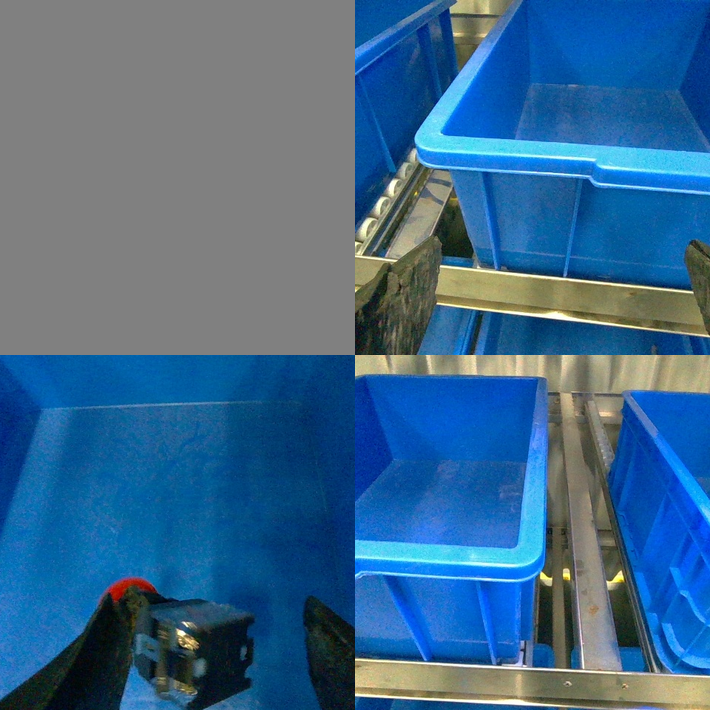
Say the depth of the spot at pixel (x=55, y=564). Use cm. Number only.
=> 26.8
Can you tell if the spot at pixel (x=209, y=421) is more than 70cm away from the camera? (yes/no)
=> no
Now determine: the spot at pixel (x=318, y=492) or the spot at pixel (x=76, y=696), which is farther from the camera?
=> spot at pixel (x=318, y=492)
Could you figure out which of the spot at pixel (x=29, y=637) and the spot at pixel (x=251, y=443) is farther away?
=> spot at pixel (x=251, y=443)
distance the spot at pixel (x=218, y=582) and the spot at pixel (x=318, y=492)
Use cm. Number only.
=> 12.7
